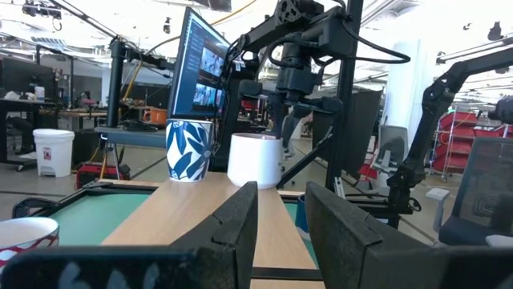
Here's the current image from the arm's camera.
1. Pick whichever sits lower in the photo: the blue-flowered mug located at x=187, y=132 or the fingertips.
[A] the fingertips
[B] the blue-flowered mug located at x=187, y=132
A
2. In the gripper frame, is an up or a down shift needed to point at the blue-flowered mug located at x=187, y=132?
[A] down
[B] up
A
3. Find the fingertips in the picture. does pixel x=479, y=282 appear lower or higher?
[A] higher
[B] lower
B
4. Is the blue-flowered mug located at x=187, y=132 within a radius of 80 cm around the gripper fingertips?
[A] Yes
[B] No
A
